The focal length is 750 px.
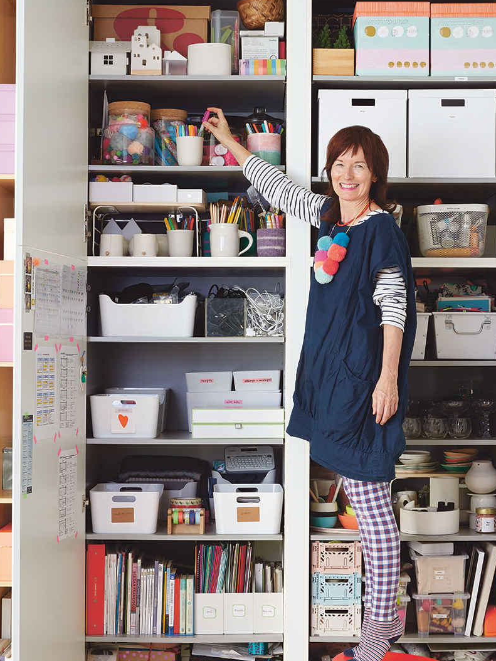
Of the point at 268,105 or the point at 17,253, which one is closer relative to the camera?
the point at 17,253

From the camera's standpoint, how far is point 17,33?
1985mm

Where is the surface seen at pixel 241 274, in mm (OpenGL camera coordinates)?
(-27, 214, -2884)

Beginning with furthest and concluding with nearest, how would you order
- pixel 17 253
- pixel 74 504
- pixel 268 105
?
pixel 268 105 → pixel 74 504 → pixel 17 253

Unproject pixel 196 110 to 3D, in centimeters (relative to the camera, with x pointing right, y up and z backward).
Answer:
(-20, 87, -299)

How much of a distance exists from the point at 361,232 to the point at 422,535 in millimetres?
1066

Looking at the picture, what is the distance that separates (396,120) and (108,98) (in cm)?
107

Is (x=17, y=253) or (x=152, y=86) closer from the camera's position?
(x=17, y=253)

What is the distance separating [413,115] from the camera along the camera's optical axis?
2.58 m

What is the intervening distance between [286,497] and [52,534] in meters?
0.76

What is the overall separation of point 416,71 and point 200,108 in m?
0.86

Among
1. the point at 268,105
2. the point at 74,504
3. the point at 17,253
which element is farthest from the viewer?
the point at 268,105

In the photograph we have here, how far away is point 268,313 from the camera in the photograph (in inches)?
101

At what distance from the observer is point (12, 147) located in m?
2.48

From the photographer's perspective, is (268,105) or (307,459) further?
(268,105)

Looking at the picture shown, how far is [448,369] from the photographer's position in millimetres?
2907

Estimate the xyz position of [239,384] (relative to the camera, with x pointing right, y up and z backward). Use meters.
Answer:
(-0.03, -0.19, -2.63)

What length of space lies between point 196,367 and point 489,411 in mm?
1105

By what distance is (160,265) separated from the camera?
253cm

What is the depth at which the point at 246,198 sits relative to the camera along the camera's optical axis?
274 cm

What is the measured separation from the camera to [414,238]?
2.73 m

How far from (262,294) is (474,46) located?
111 centimetres

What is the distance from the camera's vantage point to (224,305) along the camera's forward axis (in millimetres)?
2588
